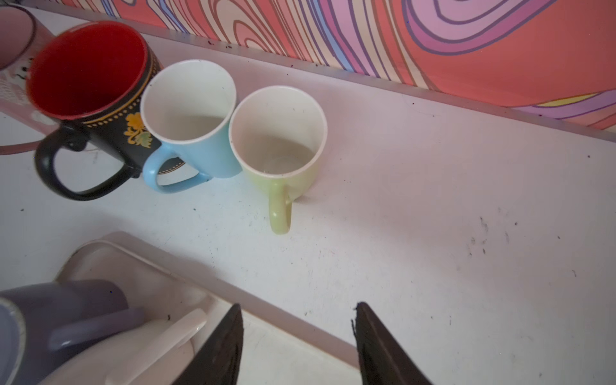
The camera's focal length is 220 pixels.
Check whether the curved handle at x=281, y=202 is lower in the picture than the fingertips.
no
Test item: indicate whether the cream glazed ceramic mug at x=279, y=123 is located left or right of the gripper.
left
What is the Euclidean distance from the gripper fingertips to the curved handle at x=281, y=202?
0.087 m
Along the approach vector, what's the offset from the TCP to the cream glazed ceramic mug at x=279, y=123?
0.165 m
